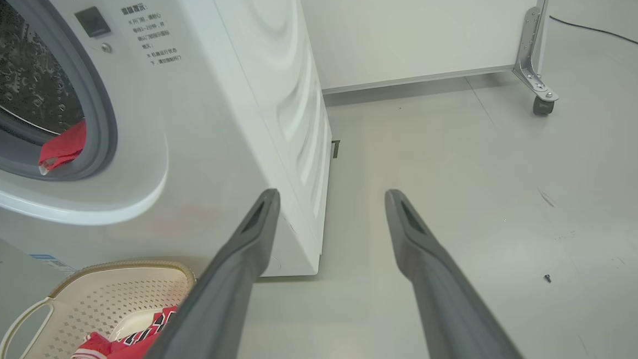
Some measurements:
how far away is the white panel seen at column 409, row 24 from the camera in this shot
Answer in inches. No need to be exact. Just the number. 30
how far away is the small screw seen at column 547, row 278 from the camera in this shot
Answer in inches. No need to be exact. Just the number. 17
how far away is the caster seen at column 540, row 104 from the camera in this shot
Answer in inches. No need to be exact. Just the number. 28
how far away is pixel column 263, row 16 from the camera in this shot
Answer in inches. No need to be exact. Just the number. 14
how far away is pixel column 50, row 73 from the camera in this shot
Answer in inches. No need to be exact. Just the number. 19
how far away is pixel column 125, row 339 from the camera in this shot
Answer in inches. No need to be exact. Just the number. 16
